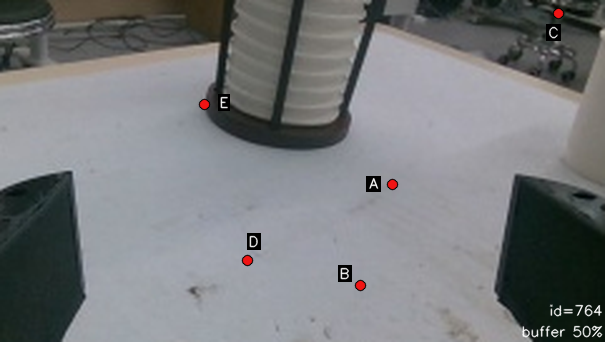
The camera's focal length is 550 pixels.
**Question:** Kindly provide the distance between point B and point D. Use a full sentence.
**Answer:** The estimated distance from point D to point B is 5.4 cm.

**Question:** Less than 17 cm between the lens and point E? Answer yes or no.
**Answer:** No

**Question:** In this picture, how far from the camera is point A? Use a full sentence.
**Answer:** From the viewpoint of this photo, point A is 35.5 cm away.

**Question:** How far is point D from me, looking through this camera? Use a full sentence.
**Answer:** From where the picture was taken, point D is about 25.8 cm away.

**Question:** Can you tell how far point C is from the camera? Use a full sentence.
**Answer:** By my estimate, point C is 353.4 cm from the camera.

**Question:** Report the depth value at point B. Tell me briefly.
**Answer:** The camera is separated from point B by 25.9 cm.

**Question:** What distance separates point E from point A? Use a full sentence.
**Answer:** Point A lies at a distance from point E of about 15.5 cm.

